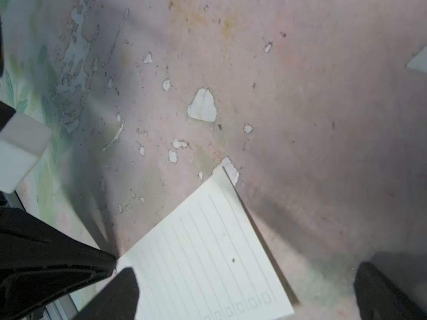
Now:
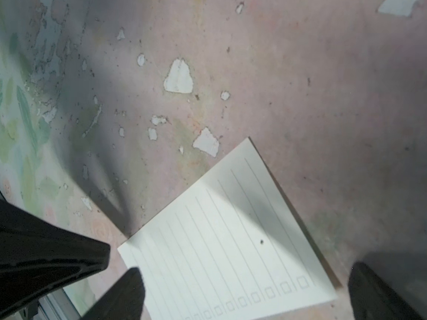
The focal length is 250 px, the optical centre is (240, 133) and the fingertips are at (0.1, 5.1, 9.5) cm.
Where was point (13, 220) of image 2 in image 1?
[43, 233]
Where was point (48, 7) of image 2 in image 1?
[79, 25]
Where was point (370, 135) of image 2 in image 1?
[393, 184]
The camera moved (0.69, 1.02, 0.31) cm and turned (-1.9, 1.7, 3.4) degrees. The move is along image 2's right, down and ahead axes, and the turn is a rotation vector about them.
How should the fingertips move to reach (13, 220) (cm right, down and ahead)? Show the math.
Same point in image 1: (43, 233)
Lens distortion: small, but non-square pixels can throw off triangulation
Depth by eye ≈ 12.9 cm
Right of the camera ≈ -11.8 cm
Down from the camera ≈ 4.2 cm
Offset = (right, down, depth) - fingertips = (-11.8, 4.2, 12.9) - (0.1, 5.1, 9.5) = (-11.9, -0.9, 3.4) cm
Between the fingers? no
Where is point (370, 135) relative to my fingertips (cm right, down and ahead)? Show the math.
Same point in image 1: (393, 184)
Lens distortion: small, but non-square pixels can throw off triangulation
Depth by eye ≈ 8.6 cm
Right of the camera = (x - centre x) · depth / focal length = (370 - 240) · 8.6 / 250 = 4.5 cm
Down from the camera = (y - centre y) · depth / focal length = (135 - 133) · 8.6 / 250 = 0.1 cm
Offset = (right, down, depth) - fingertips = (4.5, 0.1, 8.6) - (0.1, 5.1, 9.5) = (4.4, -5.0, -0.9) cm
Between the fingers? no
